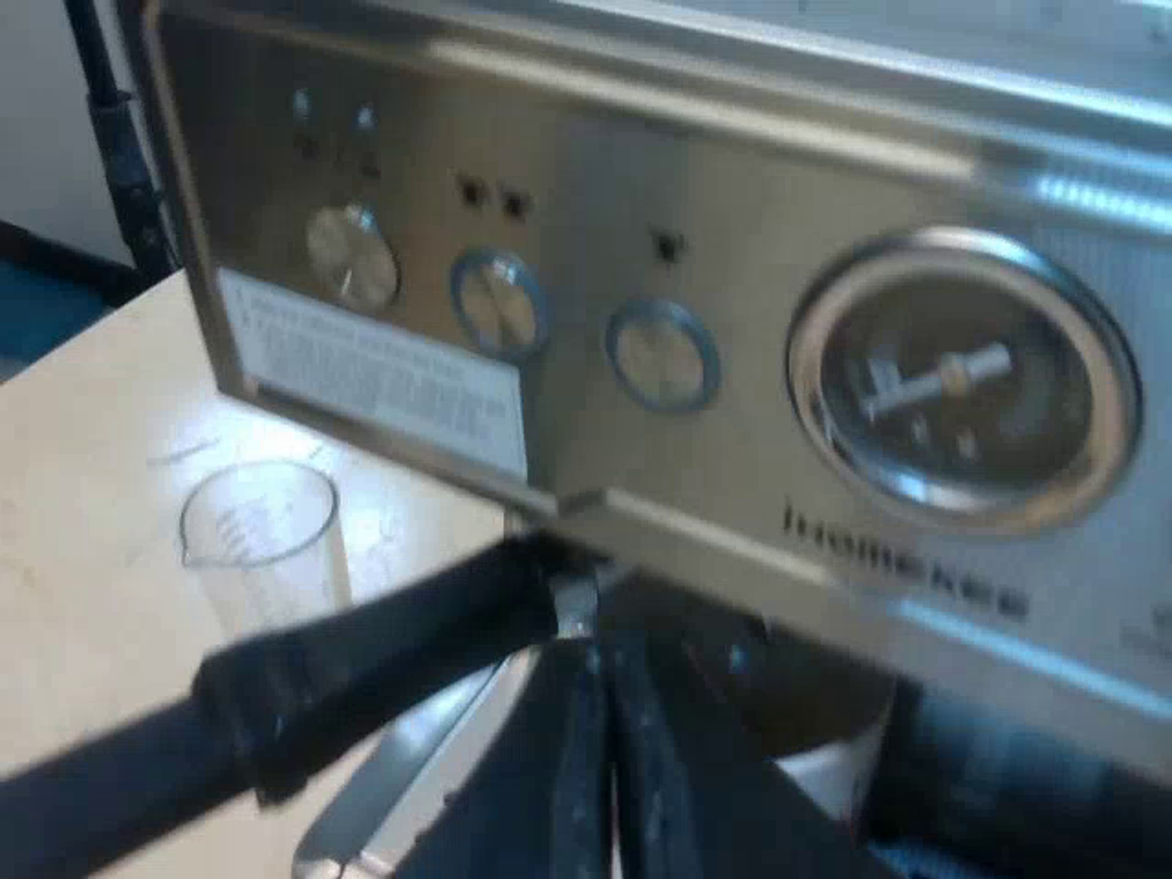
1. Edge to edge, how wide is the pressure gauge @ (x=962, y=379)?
0.047 m
